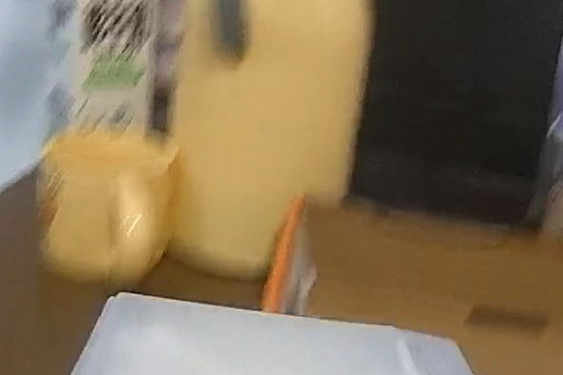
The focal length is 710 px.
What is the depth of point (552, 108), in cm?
58.0
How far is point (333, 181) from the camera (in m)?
0.524
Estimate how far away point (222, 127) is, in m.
0.482
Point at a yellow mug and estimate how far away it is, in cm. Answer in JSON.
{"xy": [102, 183], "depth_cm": 44.9}
